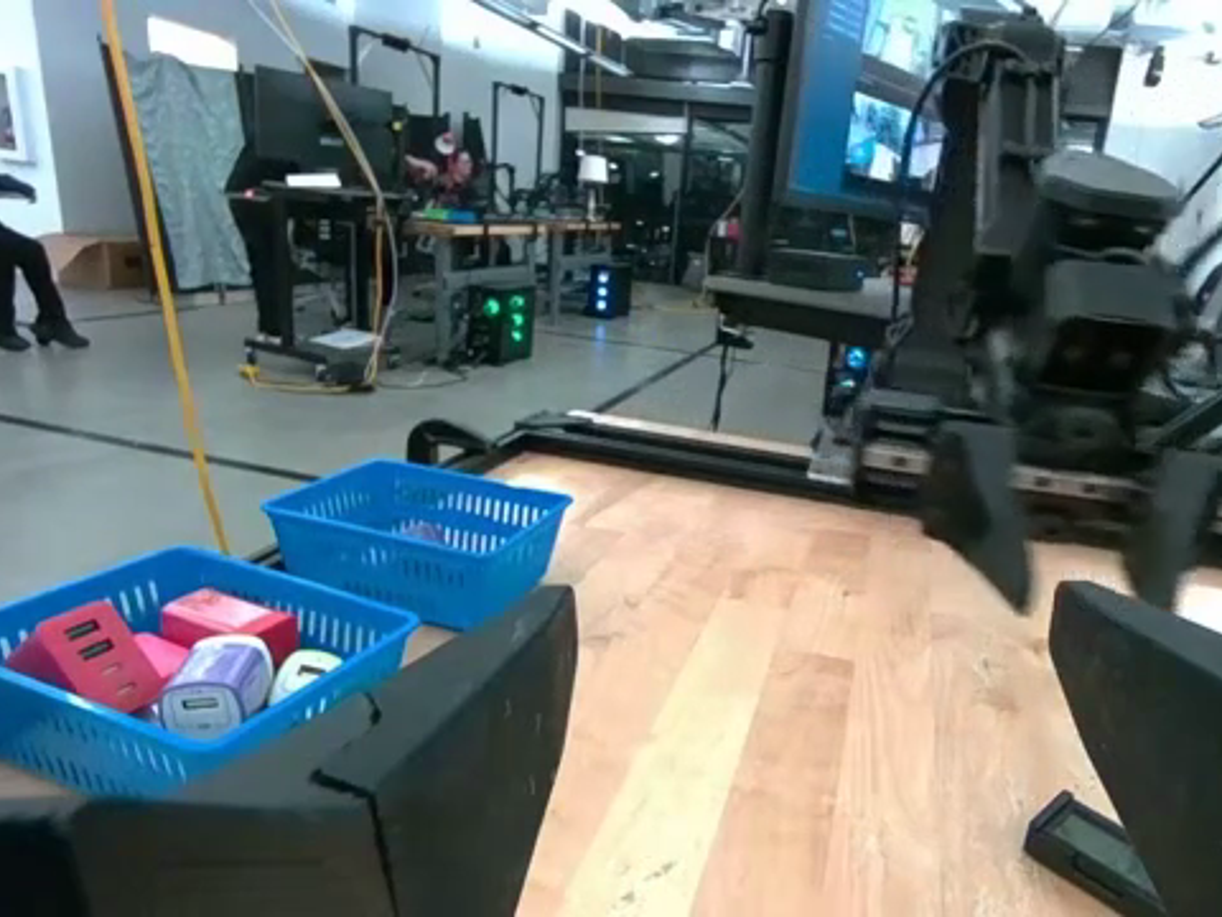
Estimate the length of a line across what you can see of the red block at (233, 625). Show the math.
Actual size ~ 5.8 cm
Edges: (165, 612), (297, 638)
Apparent size = sqrt((297 - 165)**2 + (638 - 612)**2) = 135 px
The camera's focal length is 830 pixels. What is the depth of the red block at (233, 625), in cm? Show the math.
Distance = focal length * actual size / apparent size = 830 * 5.8 / 135 = 35.7 cm
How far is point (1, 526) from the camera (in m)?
2.270
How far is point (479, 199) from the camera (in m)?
4.419
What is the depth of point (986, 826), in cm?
36.4
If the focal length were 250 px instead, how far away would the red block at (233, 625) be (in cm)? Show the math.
Distance = focal length * actual size / apparent size = 250 * 5.8 / 135 = 10.7 cm
